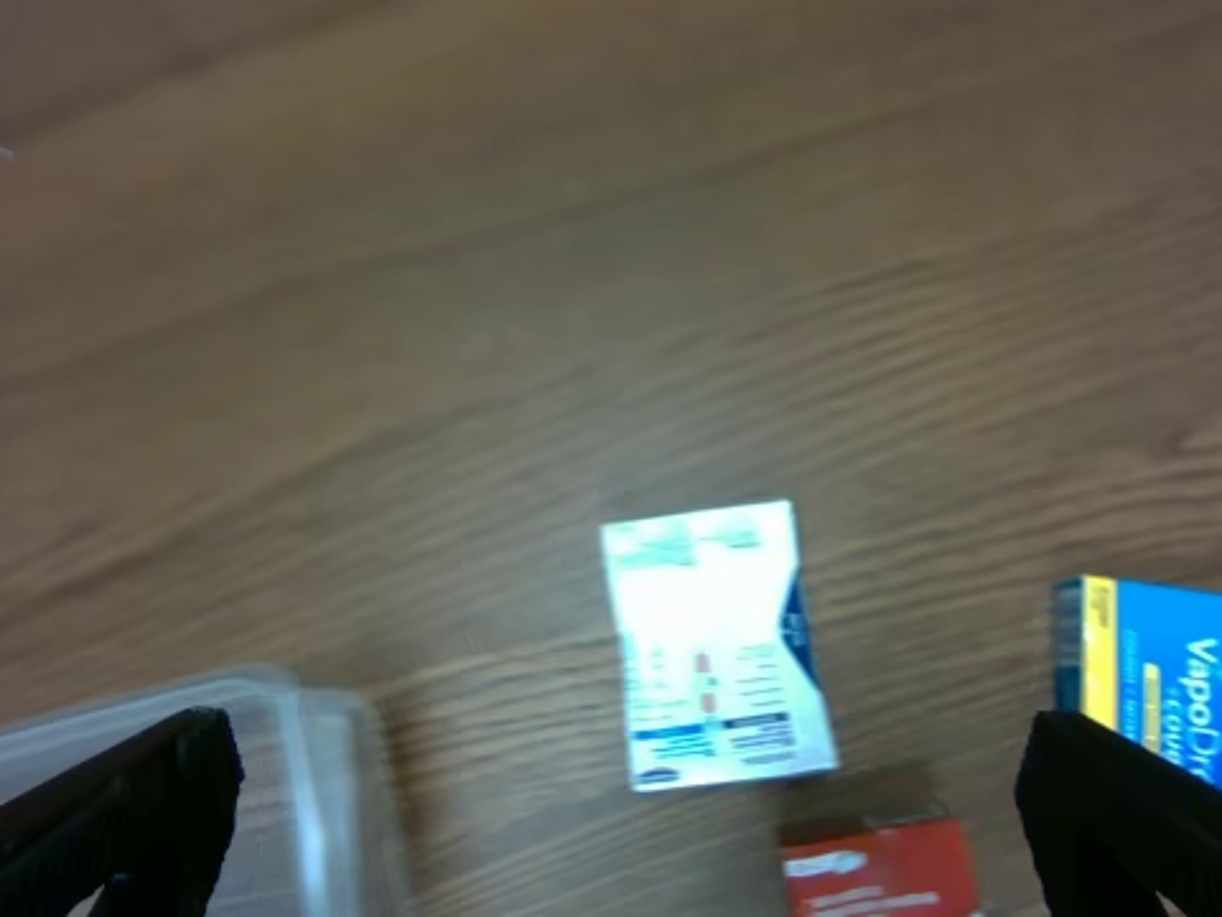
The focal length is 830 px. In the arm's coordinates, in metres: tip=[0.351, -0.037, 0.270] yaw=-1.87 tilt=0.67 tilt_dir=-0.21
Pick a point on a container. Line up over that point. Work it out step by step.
Container: at (314, 852)
Spot straight below the gripper: (661, 688)
Error right in the picture ≈ -0.114 m
Error up in the picture ≈ -0.053 m
Picture right, in the arm's axes = (cos(yaw), sin(yaw)) = (cos(-1.87), sin(-1.87)) = (-0.295, -0.956)
Picture up, in the arm's axes = (-sin(yaw), cos(yaw)) = (0.956, -0.295)
Move = error right × picture right + error up × picture up = -0.114 × (-0.295, -0.956) + (-0.053) × (0.956, -0.295) = (-0.017, 0.125) m
Target = tip + move = (0.351, -0.037) + (-0.017, 0.125) = (0.334, 0.088) m
Distance to move = √((-0.017)² + 0.125²) = 0.126 m
Lined up before moving (within 0.02 m)? 0.126 ≥ 0.02, so no
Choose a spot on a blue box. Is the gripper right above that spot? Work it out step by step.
Blue box: at (1174, 658)
Spot straight below the gripper: (661, 688)
Error right in the picture ≈ 0.204 m
Error up in the picture ≈ 0.013 m
Picture right, in the arm's axes = (cos(yaw), sin(yaw)) = (cos(-1.87), sin(-1.87)) = (-0.295, -0.956)
Picture up, in the arm's axes = (-sin(yaw), cos(yaw)) = (0.956, -0.295)
Move = error right × picture right + error up × picture up = 0.204 × (-0.295, -0.956) + 0.013 × (0.956, -0.295) = (-0.048, -0.199) m
Target = tip + move = (0.351, -0.037) + (-0.048, -0.199) = (0.303, -0.236) m
Distance to move = √((-0.048)² + (-0.199)²) = 0.205 m
Lined up (within 0.02 m)? 0.205 ≥ 0.02, so no
